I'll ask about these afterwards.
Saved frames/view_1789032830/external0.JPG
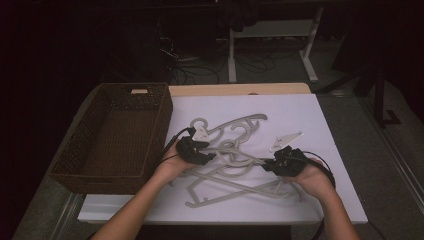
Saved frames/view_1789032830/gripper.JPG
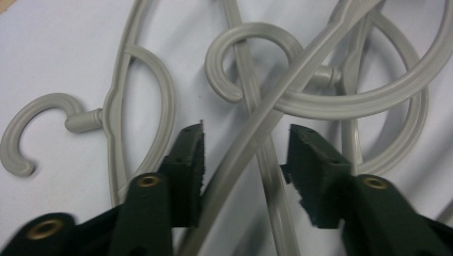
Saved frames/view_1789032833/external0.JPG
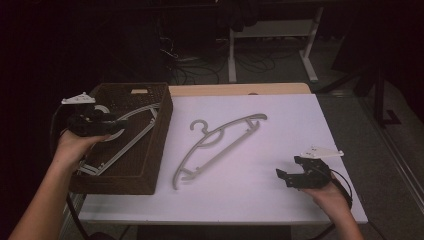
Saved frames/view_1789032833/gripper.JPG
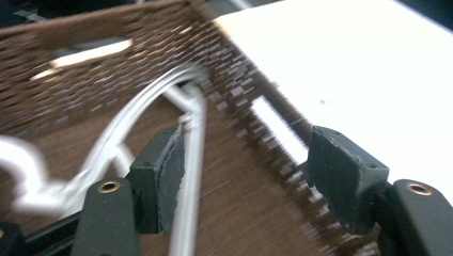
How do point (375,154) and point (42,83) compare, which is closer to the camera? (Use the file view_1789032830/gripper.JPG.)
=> That's point (375,154).
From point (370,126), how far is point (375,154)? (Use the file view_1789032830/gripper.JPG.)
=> The distance is about 2.0 cm.
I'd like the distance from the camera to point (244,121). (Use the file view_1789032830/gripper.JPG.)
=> Looks like 15.9 cm.
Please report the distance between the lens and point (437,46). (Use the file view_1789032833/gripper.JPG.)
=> Its depth is about 50.7 cm.
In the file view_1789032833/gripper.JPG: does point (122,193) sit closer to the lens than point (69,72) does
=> yes
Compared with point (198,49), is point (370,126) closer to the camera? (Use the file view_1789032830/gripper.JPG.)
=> yes
